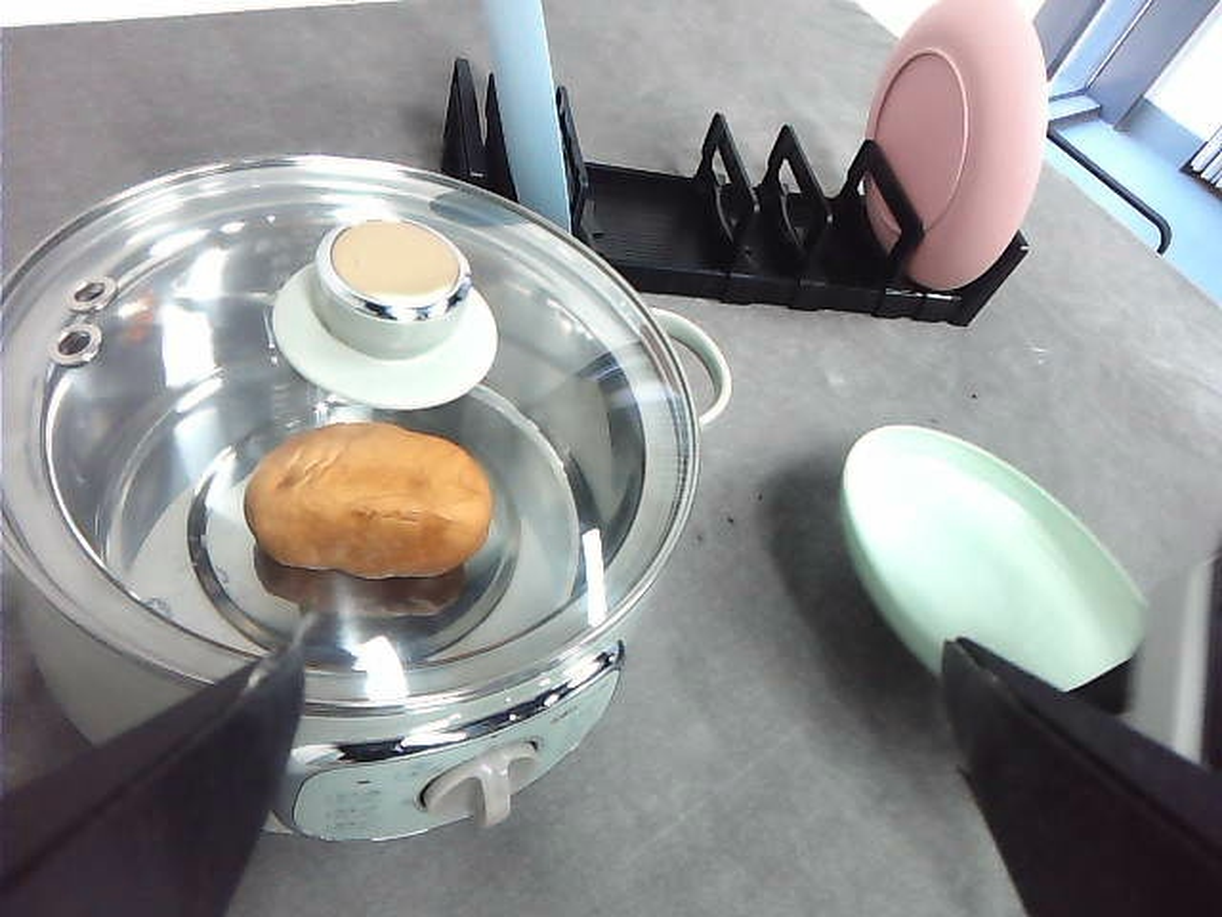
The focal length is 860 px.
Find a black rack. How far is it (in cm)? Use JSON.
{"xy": [711, 234], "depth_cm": 63.8}
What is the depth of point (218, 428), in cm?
37.9
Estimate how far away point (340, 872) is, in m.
0.339
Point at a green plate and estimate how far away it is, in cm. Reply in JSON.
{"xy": [965, 549], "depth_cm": 50.7}
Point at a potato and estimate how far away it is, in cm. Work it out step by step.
Pixel: (375, 501)
Edges: (245, 500), (491, 500)
Apparent size = 491 - 245 = 246 px
True size ~ 9.3 cm
Distance = focal length * true size / apparent size = 860 * 9.3 / 246 = 32.5 cm
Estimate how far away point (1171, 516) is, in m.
0.620
